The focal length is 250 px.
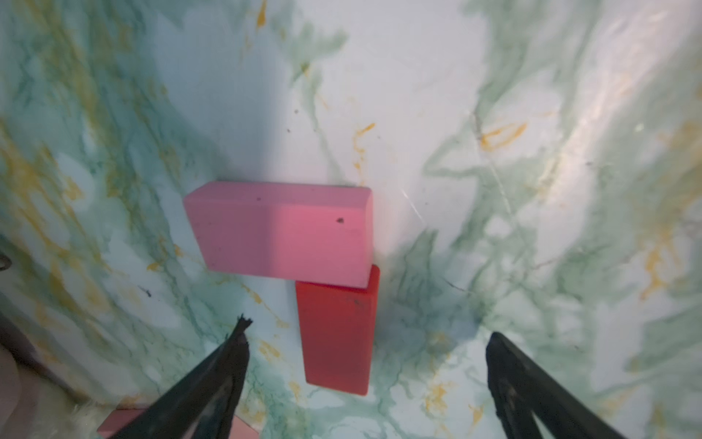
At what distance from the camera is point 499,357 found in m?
0.087

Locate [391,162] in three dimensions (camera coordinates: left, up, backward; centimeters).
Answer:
(-0.9, 1.3, -7.8)

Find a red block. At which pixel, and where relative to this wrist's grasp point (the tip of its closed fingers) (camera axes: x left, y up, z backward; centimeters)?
(336, 334), offset (1.0, 0.3, -0.2)

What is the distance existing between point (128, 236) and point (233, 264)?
0.068 metres

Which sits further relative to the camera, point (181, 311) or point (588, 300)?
point (181, 311)

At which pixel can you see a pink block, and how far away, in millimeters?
(280, 231), 78 millimeters

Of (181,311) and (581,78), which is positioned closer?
(581,78)

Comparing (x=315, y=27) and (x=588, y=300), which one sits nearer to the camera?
(x=315, y=27)

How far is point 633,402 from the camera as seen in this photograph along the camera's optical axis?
0.352 ft

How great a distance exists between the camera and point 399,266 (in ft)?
0.311

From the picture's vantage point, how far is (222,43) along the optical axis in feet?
0.233

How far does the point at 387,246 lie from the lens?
0.301ft

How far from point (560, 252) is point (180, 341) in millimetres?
194

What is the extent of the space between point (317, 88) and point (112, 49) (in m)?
0.068

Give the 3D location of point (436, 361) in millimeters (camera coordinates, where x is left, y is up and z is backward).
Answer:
(-35, -69, -116)

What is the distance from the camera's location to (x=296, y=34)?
0.067 metres

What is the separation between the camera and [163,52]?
7.5 centimetres

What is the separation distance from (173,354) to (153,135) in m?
0.134

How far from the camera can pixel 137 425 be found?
57mm
